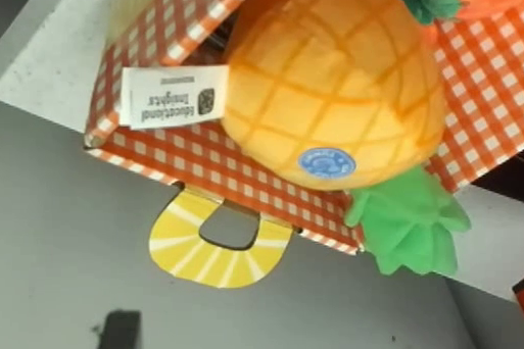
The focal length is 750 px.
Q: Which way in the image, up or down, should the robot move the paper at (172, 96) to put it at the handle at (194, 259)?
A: down
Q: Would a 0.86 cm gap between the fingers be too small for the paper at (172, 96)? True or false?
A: true
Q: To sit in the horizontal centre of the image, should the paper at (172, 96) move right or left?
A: right
